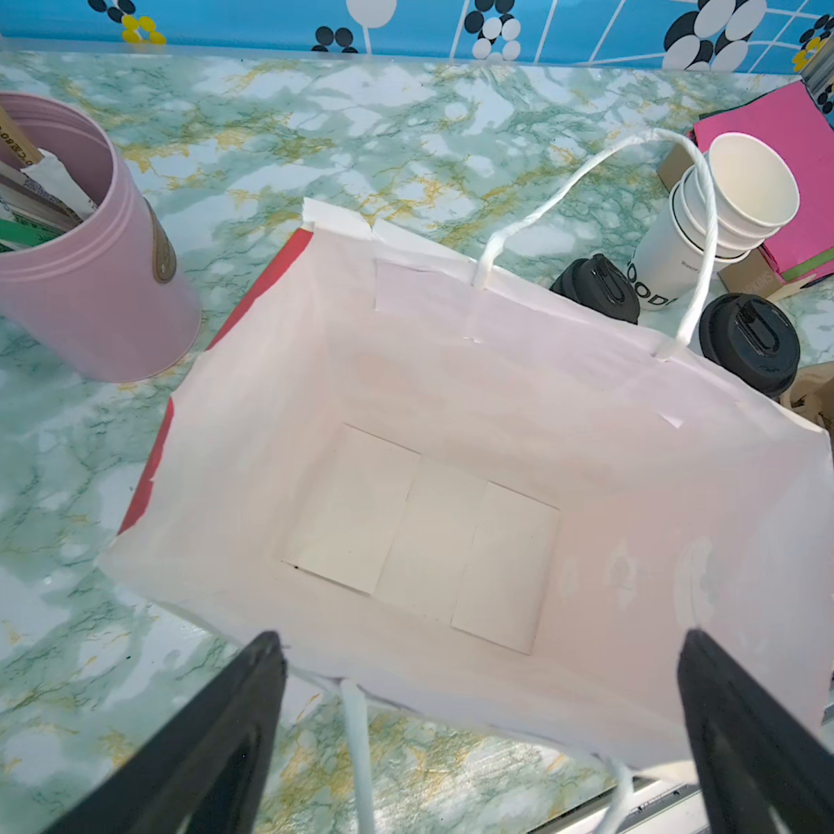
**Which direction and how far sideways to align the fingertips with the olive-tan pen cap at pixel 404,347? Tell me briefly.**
No olive-tan pen cap in view, so I can't say.

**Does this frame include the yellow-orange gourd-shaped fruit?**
No.

